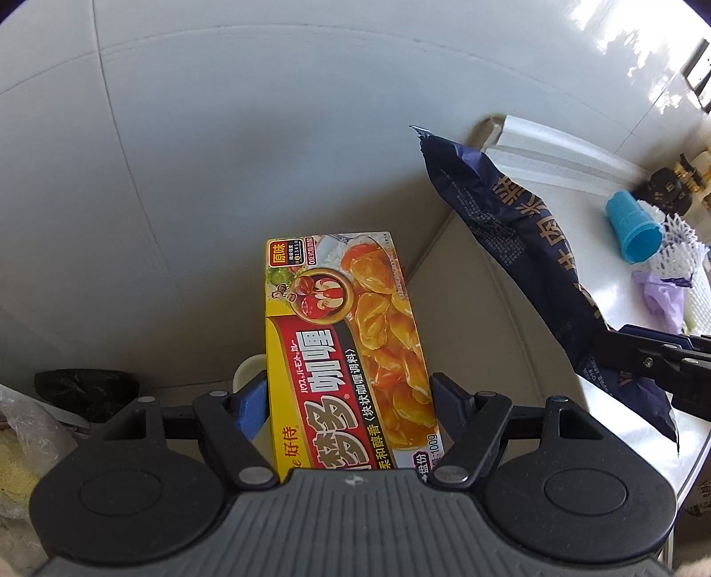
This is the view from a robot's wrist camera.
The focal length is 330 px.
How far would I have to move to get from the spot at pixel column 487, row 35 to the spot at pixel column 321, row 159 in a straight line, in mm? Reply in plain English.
distance from the spot at pixel column 487, row 35 to the spot at pixel column 321, row 159 is roughly 204 mm
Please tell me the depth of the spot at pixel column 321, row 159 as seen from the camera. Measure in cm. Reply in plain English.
The distance between the lens and the spot at pixel column 321, row 159 is 30.1 cm.
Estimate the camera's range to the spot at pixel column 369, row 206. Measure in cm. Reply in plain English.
The spot at pixel column 369, row 206 lies at roughly 38.6 cm from the camera.
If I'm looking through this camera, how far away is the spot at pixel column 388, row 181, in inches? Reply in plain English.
The depth of the spot at pixel column 388, row 181 is 13.9 in.
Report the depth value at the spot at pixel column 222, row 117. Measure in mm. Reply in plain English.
The spot at pixel column 222, row 117 lies at roughly 225 mm from the camera.
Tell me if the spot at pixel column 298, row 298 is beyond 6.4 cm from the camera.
Yes.
